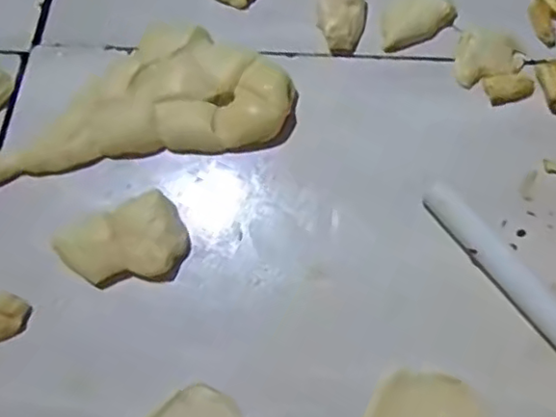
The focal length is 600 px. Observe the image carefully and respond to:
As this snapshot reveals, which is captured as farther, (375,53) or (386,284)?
(375,53)

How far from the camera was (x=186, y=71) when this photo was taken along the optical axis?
1.661 ft

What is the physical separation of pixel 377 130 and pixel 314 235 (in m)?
0.10

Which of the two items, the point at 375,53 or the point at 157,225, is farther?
the point at 375,53

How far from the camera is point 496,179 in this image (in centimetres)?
45.6

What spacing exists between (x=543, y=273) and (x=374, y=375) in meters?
0.15

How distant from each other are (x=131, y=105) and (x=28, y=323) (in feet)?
0.59

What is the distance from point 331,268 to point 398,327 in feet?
0.21

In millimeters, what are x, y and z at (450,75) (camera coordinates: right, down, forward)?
(149, -114, 485)

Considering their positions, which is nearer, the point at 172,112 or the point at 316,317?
the point at 316,317

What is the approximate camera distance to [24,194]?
0.49m

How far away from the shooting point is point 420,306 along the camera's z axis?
43.5 cm

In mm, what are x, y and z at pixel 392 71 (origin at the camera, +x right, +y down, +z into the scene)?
(99, -117, 489)

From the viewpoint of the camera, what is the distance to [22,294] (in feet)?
1.52

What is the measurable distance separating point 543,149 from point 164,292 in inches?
12.52

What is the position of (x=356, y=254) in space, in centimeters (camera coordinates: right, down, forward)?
(6.1, 3.4, 44.5)

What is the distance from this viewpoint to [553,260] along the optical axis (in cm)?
43.2

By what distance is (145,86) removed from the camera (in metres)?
0.50

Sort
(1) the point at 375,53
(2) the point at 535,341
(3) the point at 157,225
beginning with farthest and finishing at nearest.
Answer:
(1) the point at 375,53
(3) the point at 157,225
(2) the point at 535,341

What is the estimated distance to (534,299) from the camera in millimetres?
423

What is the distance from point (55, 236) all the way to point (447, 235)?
29.0 centimetres

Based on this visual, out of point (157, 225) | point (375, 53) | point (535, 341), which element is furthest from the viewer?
point (375, 53)

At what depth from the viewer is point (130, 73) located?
50.9 centimetres
